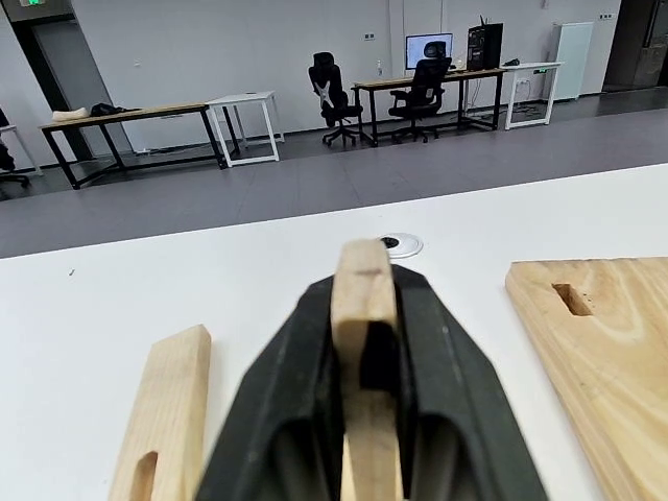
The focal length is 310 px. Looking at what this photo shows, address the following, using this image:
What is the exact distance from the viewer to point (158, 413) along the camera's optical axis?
0.18 metres

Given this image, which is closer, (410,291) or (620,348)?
(410,291)

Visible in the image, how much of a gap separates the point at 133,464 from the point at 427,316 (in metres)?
0.17

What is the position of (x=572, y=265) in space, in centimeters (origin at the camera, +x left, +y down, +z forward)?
(-16.8, -0.1, 23.5)

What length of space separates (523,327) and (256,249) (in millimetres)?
273

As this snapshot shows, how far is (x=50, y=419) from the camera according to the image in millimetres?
206

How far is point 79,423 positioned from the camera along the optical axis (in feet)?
0.65

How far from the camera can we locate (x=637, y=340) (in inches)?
7.00

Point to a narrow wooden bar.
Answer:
[361,265]

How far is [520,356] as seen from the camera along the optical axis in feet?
0.67

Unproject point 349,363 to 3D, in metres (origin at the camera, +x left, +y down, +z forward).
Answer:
(-0.001, 0.020, 0.066)

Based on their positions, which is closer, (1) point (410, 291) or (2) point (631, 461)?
(1) point (410, 291)

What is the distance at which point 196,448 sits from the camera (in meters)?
0.17

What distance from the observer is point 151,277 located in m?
0.34

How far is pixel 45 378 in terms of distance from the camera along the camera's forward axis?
0.24 m

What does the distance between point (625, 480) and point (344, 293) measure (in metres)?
0.15

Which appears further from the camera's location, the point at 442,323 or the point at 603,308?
the point at 603,308

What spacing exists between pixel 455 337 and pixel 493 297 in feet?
0.69
